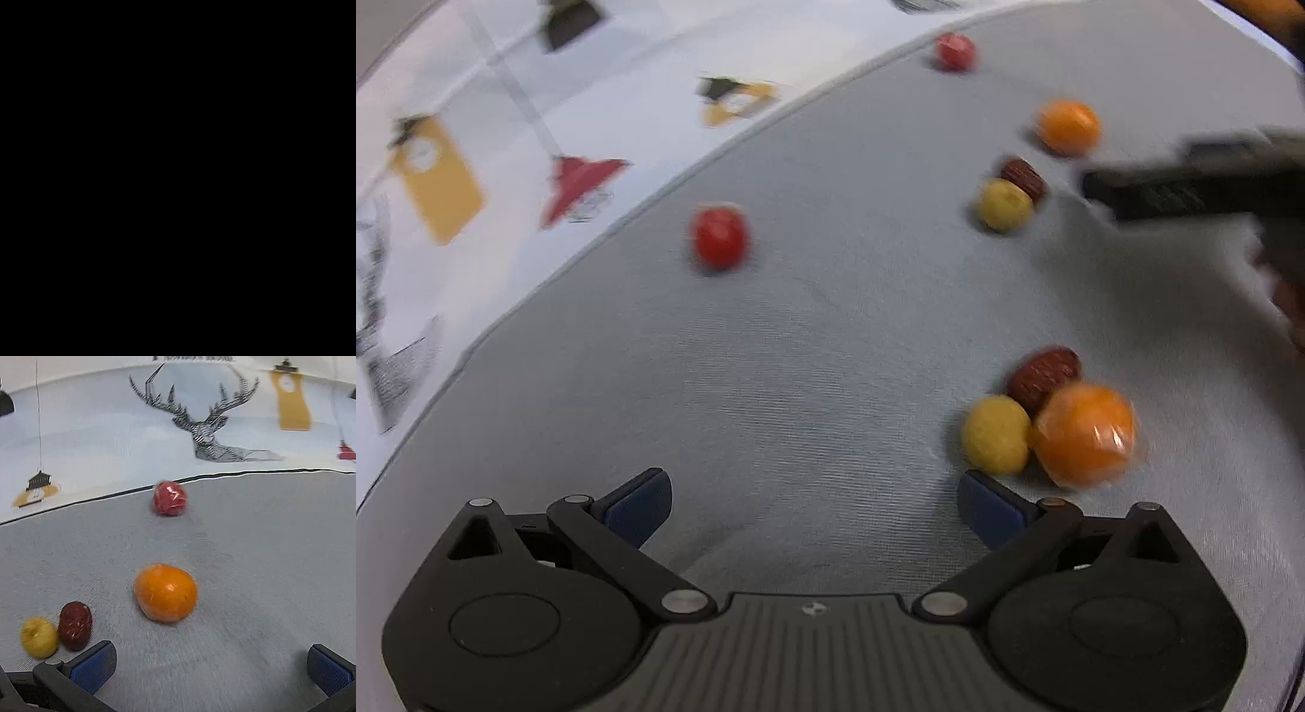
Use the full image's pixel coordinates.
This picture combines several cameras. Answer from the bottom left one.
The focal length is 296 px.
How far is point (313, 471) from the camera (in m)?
0.36
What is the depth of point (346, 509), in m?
0.29
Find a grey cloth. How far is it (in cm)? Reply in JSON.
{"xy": [294, 548], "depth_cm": 23.3}
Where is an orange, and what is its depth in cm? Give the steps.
Position in the image: (165, 593)
Opposite edges: (155, 621), (174, 566)
Size in pixels = sqrt((174 - 155)**2 + (621 - 566)**2) = 58 px
True size ~ 3.4 cm
Depth = focal length * true size / size in pixels = 296 * 3.4 / 58 = 17.4 cm
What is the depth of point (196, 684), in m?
0.15
